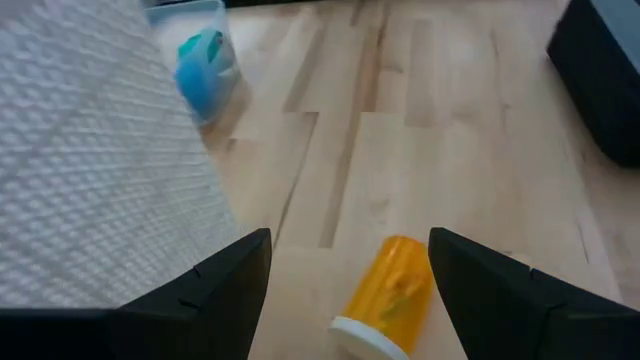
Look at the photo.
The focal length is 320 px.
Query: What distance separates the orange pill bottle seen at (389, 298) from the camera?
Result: 16.6 centimeters.
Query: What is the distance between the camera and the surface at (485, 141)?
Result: 27.5 centimeters.
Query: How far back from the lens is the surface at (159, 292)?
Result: 6.3 centimeters.
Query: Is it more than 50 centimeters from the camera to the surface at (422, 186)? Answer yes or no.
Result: No.
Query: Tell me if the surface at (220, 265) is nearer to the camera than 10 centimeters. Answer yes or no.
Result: Yes.
